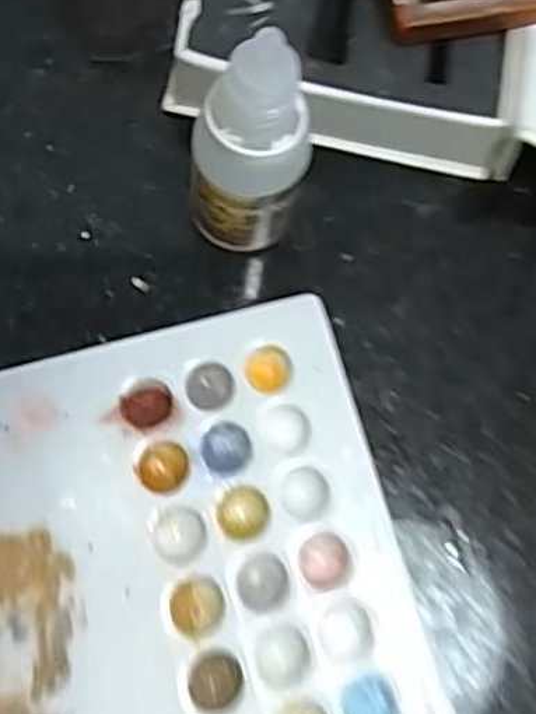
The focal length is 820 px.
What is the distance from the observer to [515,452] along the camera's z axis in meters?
0.199

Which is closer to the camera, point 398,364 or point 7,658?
point 7,658

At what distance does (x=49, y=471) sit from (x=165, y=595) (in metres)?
0.034

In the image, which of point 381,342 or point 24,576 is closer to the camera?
point 24,576

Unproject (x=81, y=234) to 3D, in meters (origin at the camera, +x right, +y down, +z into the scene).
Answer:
(-0.045, -0.030, 0.202)

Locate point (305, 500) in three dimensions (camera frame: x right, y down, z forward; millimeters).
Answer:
(8, 30, 182)

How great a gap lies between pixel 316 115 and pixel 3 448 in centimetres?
10.4

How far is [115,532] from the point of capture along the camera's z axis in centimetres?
17.6

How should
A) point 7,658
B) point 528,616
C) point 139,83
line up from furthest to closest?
point 139,83
point 528,616
point 7,658

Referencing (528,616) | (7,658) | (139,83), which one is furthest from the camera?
(139,83)

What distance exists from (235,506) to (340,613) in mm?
30

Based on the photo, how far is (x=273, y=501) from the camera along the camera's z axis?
0.181 meters

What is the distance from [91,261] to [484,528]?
4.38 inches

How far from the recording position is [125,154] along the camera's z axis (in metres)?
0.209

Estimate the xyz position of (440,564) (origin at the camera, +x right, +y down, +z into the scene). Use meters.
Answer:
(0.039, 0.045, 0.191)

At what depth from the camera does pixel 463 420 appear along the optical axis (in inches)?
7.82

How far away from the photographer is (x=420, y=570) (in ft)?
0.624

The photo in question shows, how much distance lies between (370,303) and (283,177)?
0.049m

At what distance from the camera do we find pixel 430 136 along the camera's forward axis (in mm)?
200

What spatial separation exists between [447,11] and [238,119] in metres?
0.072

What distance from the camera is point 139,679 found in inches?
6.73

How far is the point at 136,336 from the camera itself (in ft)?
0.613
